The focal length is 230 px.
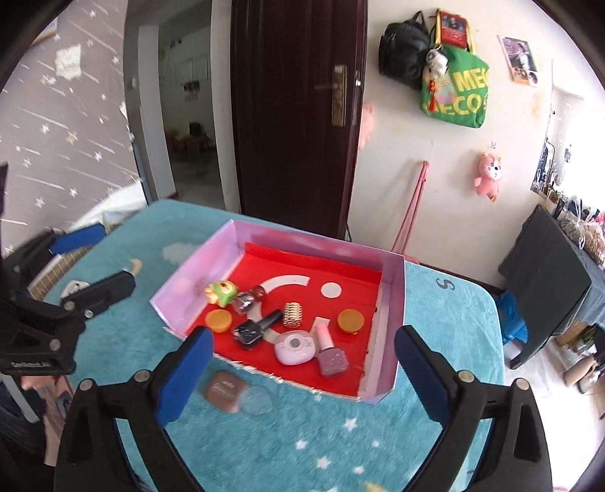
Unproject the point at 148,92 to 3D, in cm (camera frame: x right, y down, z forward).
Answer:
(-142.2, -155.7, 133.0)

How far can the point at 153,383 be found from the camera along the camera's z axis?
0.059 meters

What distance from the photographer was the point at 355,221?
1.386 m

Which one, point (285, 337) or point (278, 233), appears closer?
point (285, 337)

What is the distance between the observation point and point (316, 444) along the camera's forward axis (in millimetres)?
199

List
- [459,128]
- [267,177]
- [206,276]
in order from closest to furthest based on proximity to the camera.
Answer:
1. [206,276]
2. [459,128]
3. [267,177]

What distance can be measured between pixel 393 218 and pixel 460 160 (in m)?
0.527

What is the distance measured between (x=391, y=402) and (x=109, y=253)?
0.655 m

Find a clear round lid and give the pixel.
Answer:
(257, 400)

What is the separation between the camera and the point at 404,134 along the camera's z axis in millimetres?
938

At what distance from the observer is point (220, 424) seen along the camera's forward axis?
8.24 inches

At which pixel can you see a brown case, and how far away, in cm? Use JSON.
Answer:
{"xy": [224, 390], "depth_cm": 22.9}

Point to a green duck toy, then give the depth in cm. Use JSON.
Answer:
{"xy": [221, 291], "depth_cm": 32.1}

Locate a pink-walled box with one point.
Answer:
[393,288]

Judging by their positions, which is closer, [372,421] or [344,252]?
[372,421]

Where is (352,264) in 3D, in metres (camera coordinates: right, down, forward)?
(0.081, 0.003, 0.372)

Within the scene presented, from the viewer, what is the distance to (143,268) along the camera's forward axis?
1.303 feet

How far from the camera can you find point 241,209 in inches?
62.50

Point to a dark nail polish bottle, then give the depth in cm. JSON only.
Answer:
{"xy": [255, 327], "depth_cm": 29.1}

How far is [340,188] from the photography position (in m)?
0.960

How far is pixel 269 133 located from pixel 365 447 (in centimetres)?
122.3

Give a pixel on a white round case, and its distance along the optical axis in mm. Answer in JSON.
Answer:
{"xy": [296, 347], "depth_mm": 269}

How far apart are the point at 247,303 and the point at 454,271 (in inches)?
57.52
